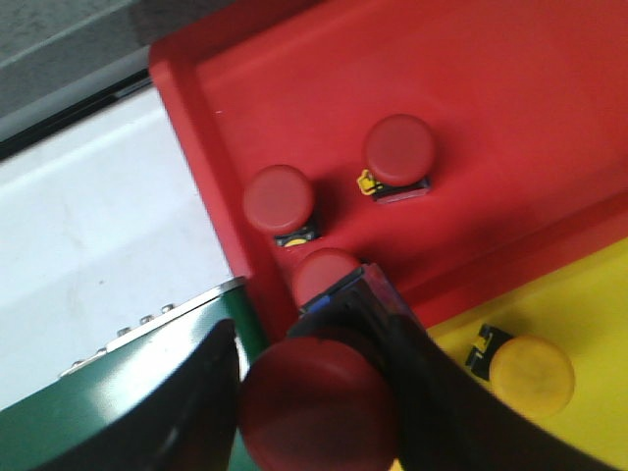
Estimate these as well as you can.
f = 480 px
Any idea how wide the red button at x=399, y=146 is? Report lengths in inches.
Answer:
1.4 in
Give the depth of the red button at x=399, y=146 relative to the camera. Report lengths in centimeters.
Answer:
Roughly 25.4 cm.
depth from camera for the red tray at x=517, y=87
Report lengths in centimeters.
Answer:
Somewhere near 32.6 cm.
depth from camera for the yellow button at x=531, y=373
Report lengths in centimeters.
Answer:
Around 23.2 cm.
